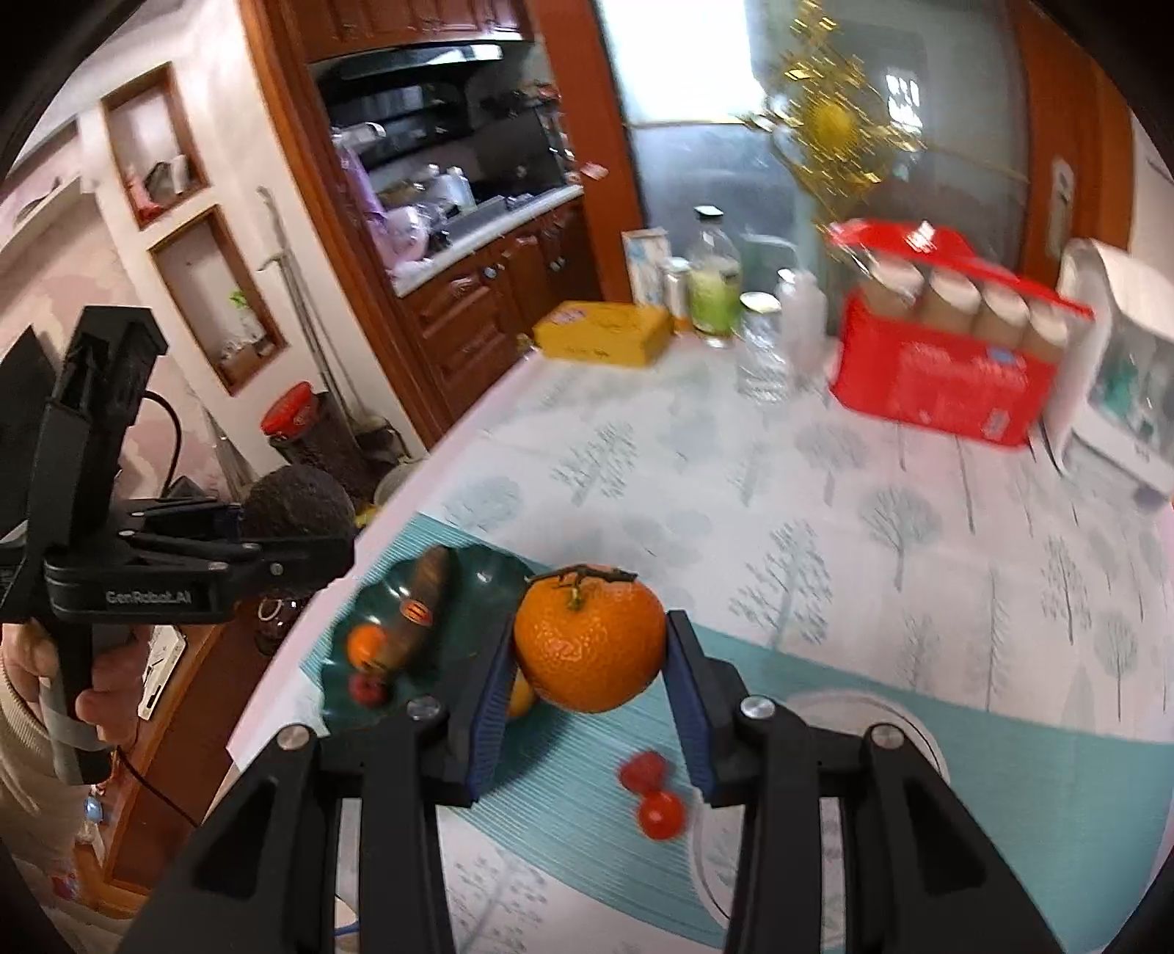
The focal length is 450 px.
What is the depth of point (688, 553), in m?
0.393
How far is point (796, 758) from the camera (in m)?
0.062
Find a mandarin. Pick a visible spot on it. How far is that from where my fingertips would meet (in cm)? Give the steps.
Where the fingertips would meet: at (592, 628), depth ≈ 12.9 cm
Mandarin: at (589, 637), depth ≈ 9.9 cm
Forward = object depth - fingertip depth = 9.9 - 12.9 = -3.0 cm
Right of the fingertips ≈ -0.1 cm
Down from the fingertips ≈ -0.6 cm
Total distance = √(forward² + right² + down²) = √((-3.0)² + (-0.1)² + (-0.6)²) = 3.1 cm
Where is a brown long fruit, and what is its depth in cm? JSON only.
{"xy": [423, 610], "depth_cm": 36.7}
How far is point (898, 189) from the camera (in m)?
0.376
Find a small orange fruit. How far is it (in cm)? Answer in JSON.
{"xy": [365, 646], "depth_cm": 34.6}
